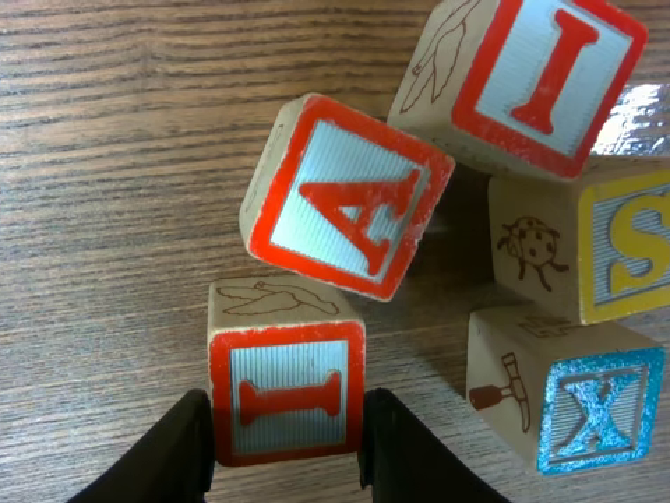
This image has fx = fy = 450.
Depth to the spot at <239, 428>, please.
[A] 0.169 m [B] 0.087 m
B
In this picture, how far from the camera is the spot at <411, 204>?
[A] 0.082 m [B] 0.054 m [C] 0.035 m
A
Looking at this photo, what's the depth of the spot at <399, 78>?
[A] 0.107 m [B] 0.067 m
A
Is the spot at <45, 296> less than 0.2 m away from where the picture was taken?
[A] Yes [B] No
A
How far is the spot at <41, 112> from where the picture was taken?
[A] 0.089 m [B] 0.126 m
A
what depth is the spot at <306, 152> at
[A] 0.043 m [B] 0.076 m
B
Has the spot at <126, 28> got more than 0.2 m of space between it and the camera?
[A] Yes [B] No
B
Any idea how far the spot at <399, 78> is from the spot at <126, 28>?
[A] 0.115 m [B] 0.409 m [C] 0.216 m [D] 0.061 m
D
